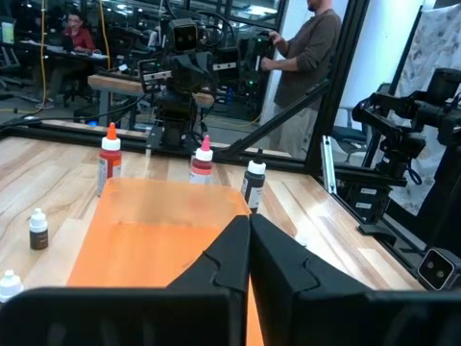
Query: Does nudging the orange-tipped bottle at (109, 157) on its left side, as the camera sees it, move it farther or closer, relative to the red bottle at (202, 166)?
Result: Closer
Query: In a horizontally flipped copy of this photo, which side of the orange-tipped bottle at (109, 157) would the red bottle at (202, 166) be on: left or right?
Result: Left
